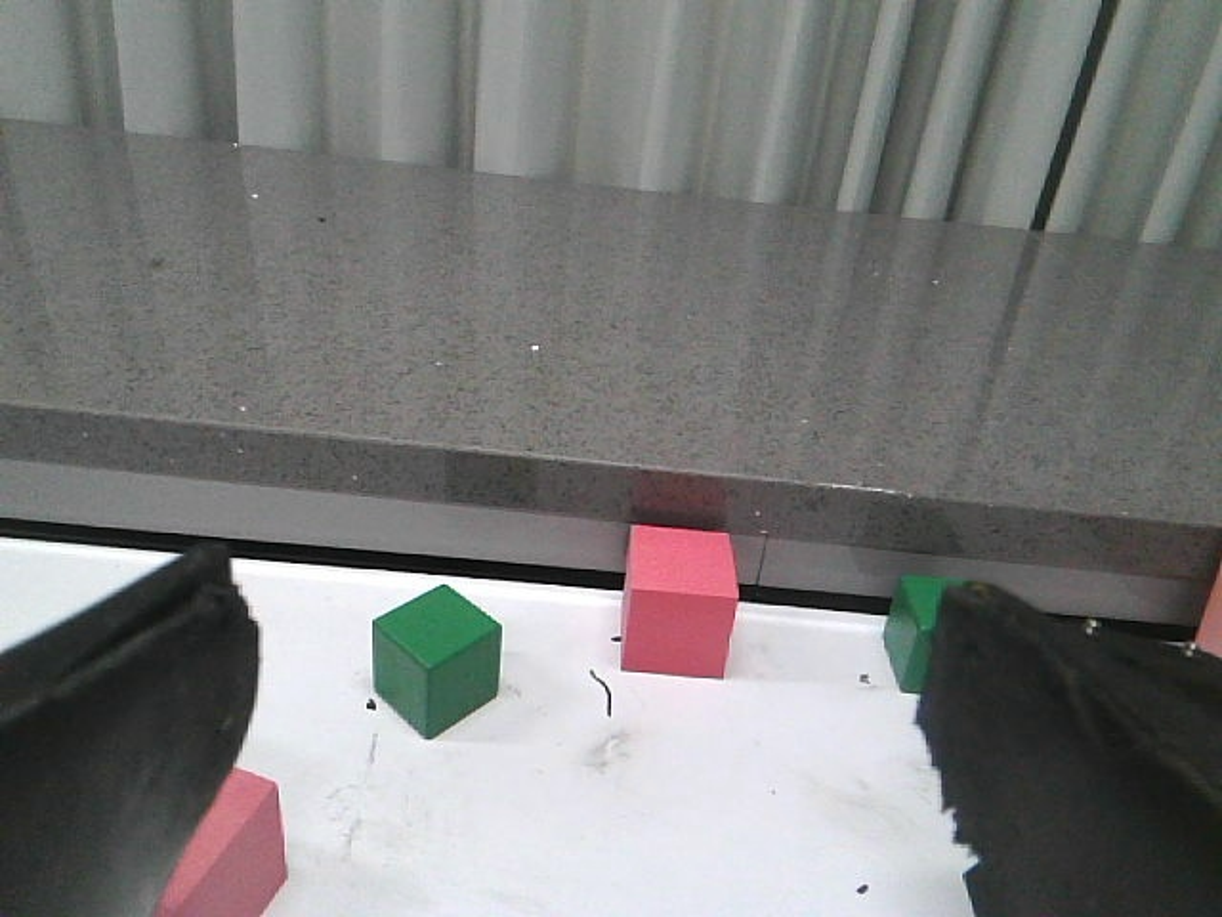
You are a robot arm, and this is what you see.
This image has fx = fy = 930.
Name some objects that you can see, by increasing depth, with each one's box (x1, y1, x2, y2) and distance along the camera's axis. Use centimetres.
- red block: [155, 768, 286, 917], 35.8 cm
- green block: [372, 586, 502, 739], 46.2 cm
- red block: [621, 525, 739, 678], 50.8 cm
- green block: [884, 575, 962, 693], 53.0 cm

